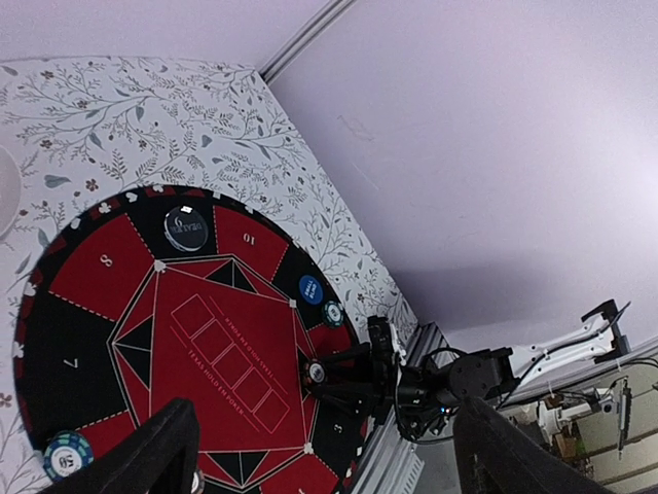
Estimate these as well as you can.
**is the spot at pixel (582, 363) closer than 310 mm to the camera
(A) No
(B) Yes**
A

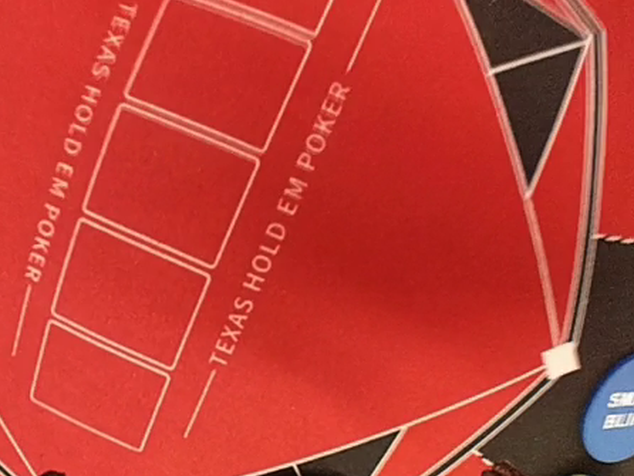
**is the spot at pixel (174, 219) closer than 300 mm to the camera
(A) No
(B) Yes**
B

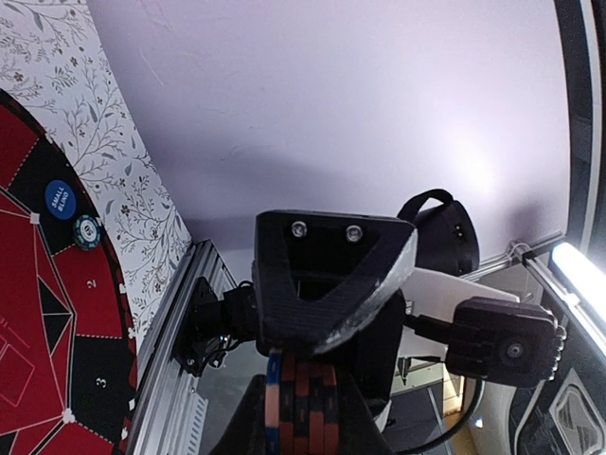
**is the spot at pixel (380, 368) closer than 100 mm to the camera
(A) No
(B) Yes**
A

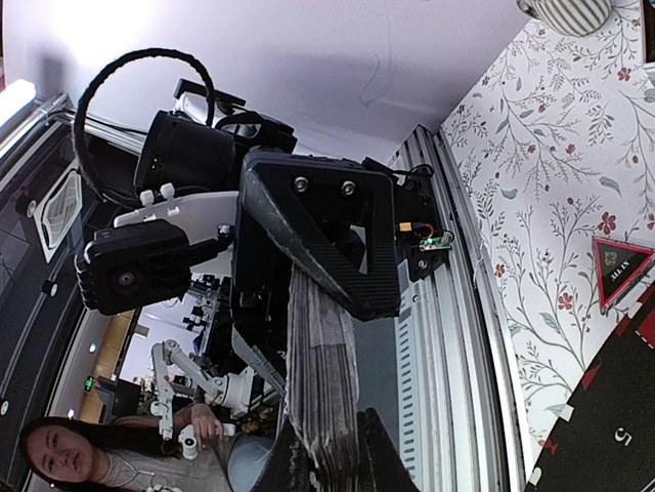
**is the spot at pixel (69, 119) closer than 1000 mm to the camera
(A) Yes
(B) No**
A

